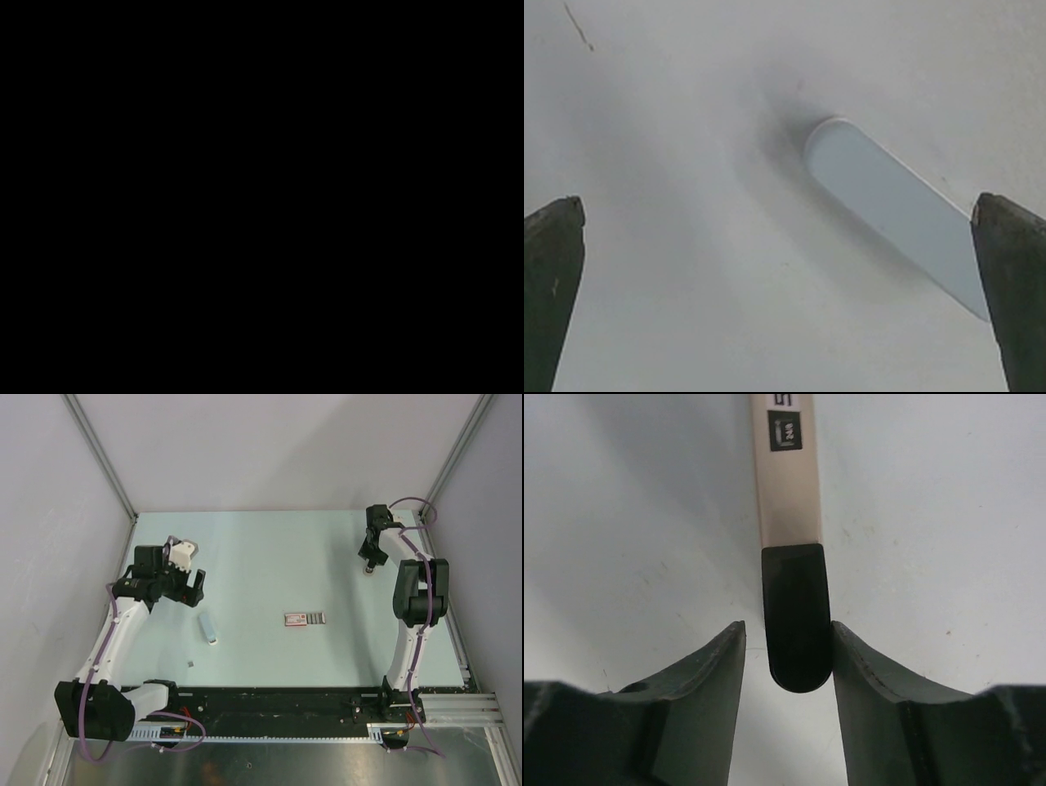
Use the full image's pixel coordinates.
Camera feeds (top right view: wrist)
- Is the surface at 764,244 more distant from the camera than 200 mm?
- Yes
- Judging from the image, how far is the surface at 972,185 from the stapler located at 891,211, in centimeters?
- 5.7 cm
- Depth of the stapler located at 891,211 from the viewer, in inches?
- 10.8 in
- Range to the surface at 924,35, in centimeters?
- 29.7 cm
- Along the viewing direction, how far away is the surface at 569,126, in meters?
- 0.306 m
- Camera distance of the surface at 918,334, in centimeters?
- 32.8 cm
